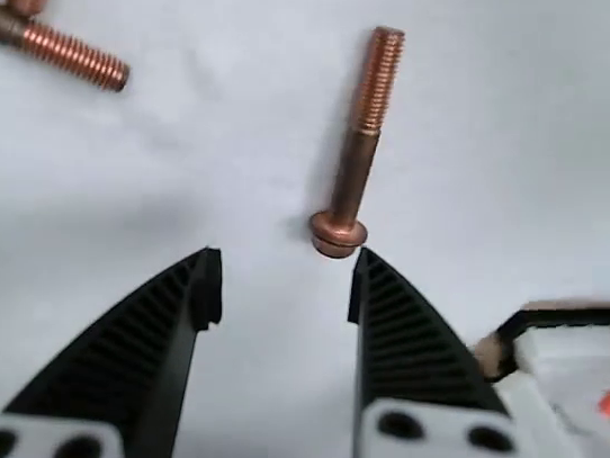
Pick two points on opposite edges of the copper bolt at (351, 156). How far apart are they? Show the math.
Real size ≈ 7.9 cm
Opposite edges: (331, 257), (377, 27)
Size in the image = sqrt((377 - 331)^2 + (257 - 27)^2) = 235 px
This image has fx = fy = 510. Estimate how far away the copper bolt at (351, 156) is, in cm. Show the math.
Distance = focal length * real size / size in the image = 510 * 7.9 / 235 = 17.1 cm
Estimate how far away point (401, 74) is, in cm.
16.0
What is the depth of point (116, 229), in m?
0.17
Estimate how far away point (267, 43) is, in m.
0.15
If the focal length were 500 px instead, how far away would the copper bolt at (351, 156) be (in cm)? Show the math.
Distance = focal length * real size / size in the image = 500 * 7.9 / 235 = 16.8 cm
